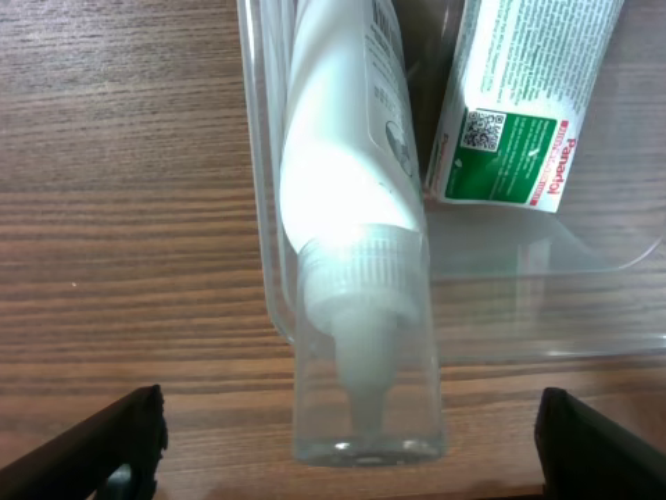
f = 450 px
Q1. Tell me the sideways distance I'd have to cover to line up with the white-and-green carton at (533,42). Report lengths in cm. Answer in JSON. Count right as positive.
A1. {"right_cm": 5.9}

Q2. in my own camera frame should I move up or down so I'm pointing straight at the white-and-green carton
Answer in JSON.
A2. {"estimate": "up"}

Q3. How far is the fingertip position from the container at (632,272)? Report lengths in cm. Answer in JSON.
A3. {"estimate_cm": 19.6}

Q4. Tell me how much farther the gripper must advance to line up with the white-and-green carton. Report lengths in cm. Answer in JSON.
A4. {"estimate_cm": 9.0}

